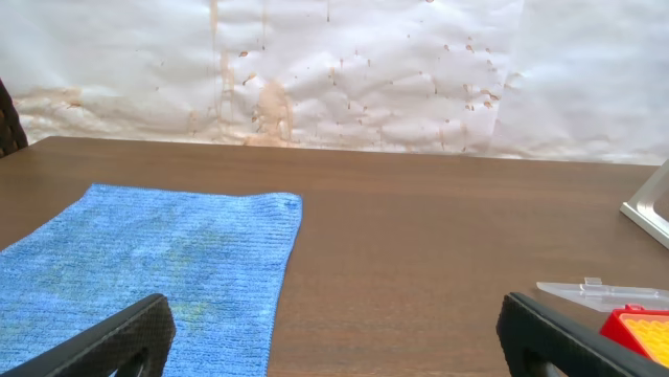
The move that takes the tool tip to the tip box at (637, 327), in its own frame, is 21.2 cm right, 11.9 cm down and 11.3 cm forward.
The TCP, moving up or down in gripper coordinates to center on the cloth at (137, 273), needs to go 15.1 cm down.
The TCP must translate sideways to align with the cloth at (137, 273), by 20.3 cm left.
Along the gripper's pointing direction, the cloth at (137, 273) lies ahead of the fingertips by 18.1 cm.
